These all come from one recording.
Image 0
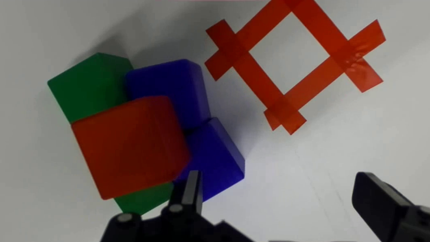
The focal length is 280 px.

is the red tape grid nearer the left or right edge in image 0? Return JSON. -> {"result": "right"}
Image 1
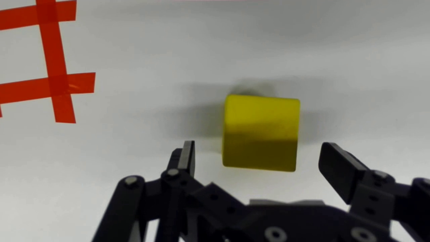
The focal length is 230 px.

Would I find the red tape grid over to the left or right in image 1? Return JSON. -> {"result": "left"}
